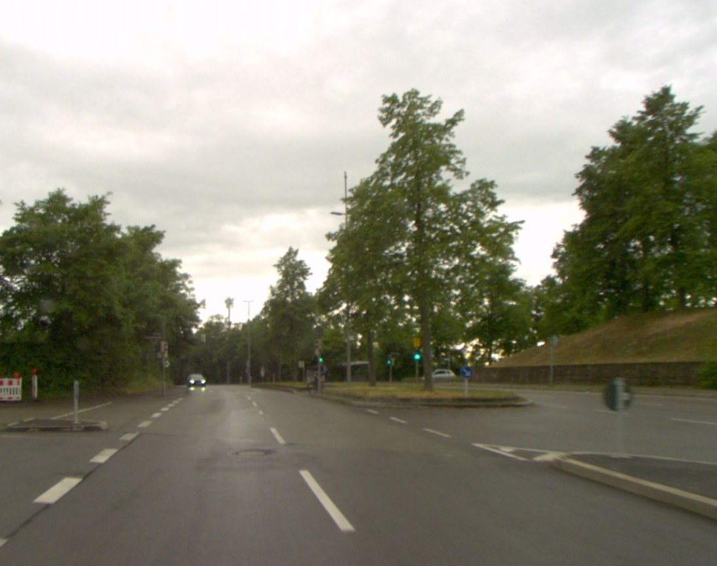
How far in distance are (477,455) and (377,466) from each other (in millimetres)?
1874

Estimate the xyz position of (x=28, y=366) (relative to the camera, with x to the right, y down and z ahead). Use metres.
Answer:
(-15.06, 3.62, 24.51)

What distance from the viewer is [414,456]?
973 cm

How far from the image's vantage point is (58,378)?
25553mm

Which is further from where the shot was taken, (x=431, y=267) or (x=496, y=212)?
(x=496, y=212)

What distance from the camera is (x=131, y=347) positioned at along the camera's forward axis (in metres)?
31.3

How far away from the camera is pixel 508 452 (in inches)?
399

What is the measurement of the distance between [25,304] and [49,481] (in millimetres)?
19936

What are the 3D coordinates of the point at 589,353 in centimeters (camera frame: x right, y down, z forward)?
(1344, 463, 4028)

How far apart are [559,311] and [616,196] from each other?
19.0 metres

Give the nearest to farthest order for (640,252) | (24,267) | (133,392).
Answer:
(24,267)
(133,392)
(640,252)

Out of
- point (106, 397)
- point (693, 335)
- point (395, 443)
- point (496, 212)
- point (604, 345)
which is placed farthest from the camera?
point (604, 345)

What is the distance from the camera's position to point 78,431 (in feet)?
41.7

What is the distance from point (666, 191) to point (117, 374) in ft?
115

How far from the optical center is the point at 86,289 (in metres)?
27.5

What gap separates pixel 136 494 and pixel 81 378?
73.2 ft

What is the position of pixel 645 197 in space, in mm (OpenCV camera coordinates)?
(16761, -4866, 42887)

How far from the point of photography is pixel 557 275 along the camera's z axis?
64.7 meters

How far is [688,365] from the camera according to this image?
30.9 m

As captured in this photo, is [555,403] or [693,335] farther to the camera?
[693,335]

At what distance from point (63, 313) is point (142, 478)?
64.2 ft

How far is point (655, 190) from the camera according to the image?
4263 cm

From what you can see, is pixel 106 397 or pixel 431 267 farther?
pixel 106 397
